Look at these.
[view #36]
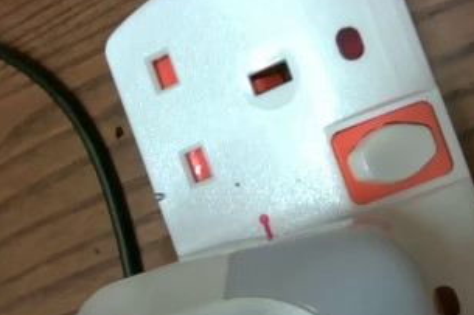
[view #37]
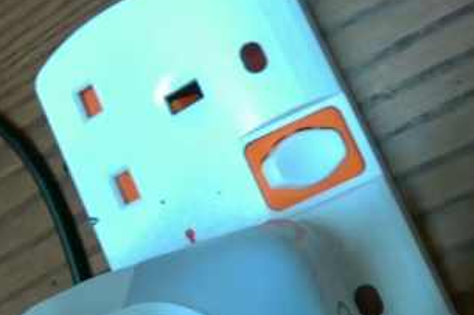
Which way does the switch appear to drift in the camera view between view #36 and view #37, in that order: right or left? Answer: left
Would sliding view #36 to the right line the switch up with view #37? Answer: no
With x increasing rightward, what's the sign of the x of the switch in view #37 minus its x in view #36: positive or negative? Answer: negative
